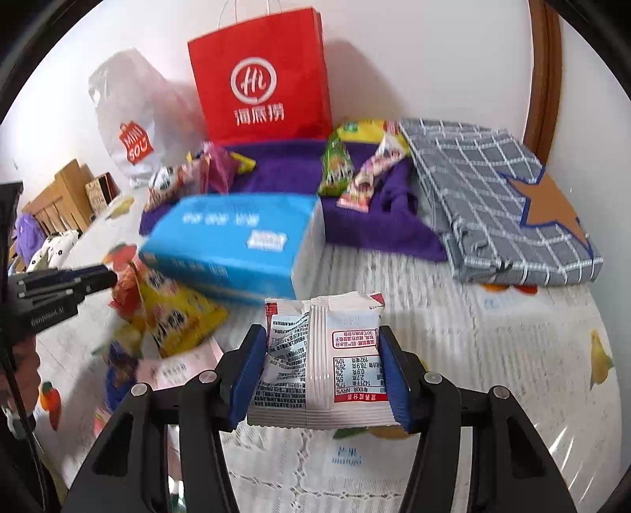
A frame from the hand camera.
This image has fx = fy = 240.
The point at (479, 380) and the point at (456, 319): which one is nearer to the camera?
Answer: Looking at the point at (479, 380) and the point at (456, 319), the camera sits closer to the point at (479, 380).
From where this photo was taken, how far away is the point at (278, 170)? No need to be exact.
Answer: The camera is separated from the point at (278, 170) by 360 mm.
Tell me if the point at (131, 293) is nearer to the camera than 500 mm. (yes/no)
Answer: Yes.
Give me the direct distance from the point at (226, 392) to the point at (131, 293). No need to be exact.
Answer: distance from the point at (226, 392) to the point at (131, 293) is roughly 199 mm
